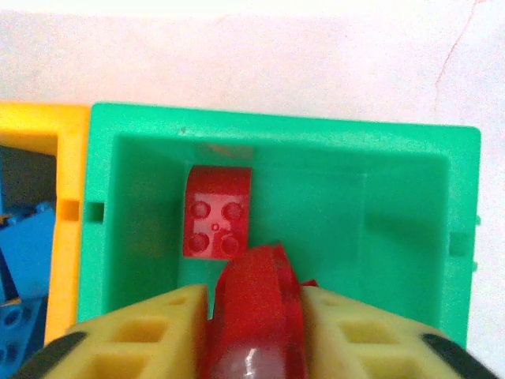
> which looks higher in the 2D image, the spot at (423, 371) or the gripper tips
the gripper tips
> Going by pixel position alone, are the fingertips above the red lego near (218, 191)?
no
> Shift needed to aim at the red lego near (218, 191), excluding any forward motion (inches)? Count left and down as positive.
[+0.7, -0.1]
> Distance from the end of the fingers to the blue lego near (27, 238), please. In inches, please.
4.7
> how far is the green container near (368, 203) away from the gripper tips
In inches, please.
3.6
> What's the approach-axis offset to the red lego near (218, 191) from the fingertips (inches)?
2.7
